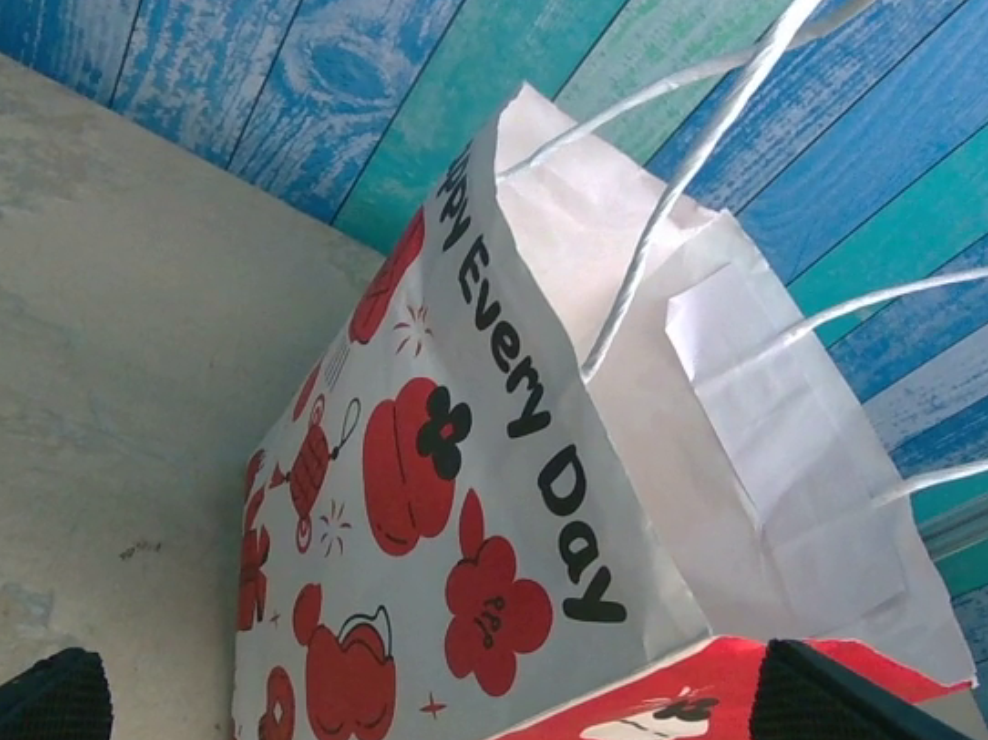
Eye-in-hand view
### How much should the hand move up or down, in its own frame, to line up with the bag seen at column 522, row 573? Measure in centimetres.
3.8 centimeters down.

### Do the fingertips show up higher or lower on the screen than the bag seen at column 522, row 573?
Lower.

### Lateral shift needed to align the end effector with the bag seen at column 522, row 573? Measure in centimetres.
2.3 centimeters right.

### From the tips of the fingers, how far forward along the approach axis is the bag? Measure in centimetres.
7.2 centimeters.

